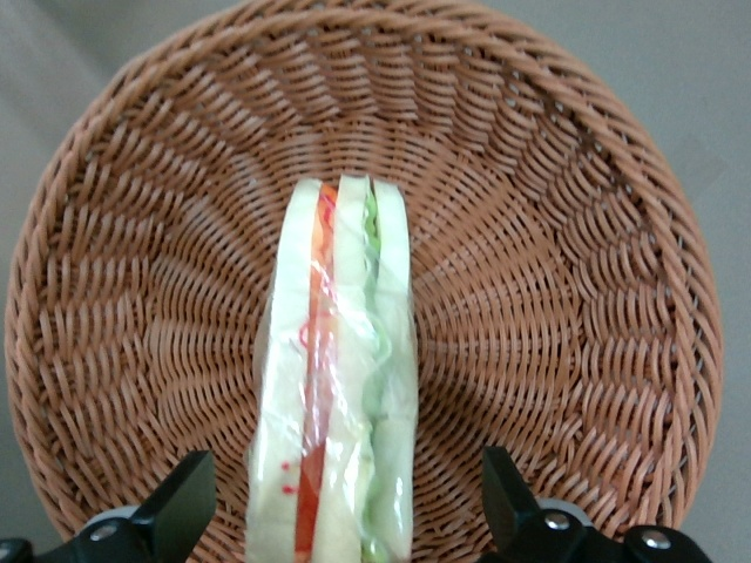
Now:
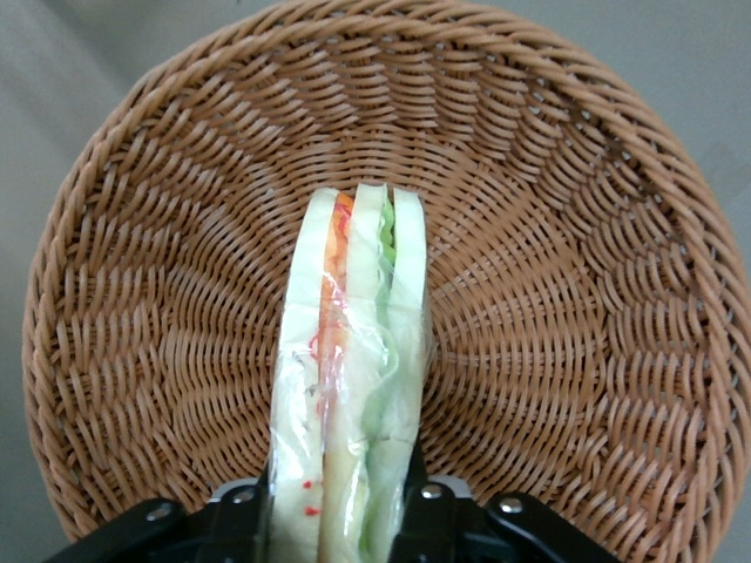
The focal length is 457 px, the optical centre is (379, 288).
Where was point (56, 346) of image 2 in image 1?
[39, 335]
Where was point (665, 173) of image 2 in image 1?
[635, 164]
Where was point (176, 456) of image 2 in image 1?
[161, 444]
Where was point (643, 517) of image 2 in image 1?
[614, 496]
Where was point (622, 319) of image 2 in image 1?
[596, 307]
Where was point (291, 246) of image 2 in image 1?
[274, 236]
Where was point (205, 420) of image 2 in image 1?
[190, 408]
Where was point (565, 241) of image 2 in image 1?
[541, 231]
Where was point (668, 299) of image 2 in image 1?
[638, 287]
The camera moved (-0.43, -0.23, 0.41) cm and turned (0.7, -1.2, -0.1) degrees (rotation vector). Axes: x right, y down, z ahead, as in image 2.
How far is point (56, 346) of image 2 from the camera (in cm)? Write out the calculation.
Same point in image 1: (39, 335)
Lens distortion: small
With the camera's turn undone = (39, 335) rotated by (-0.7, 1.2, 0.1) degrees = (53, 339)
Shift in y = 339 - 346 = -7 px, too small to triangulate
Depth by eye: about 20.3 cm
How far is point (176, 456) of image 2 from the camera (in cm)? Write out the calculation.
Same point in image 1: (161, 444)
Lens distortion: small
With the camera's turn undone = (161, 444) rotated by (-0.7, 1.2, 0.1) degrees = (171, 448)
Shift in y = 448 - 456 = -8 px, too small to triangulate
Depth by eye: about 23.5 cm
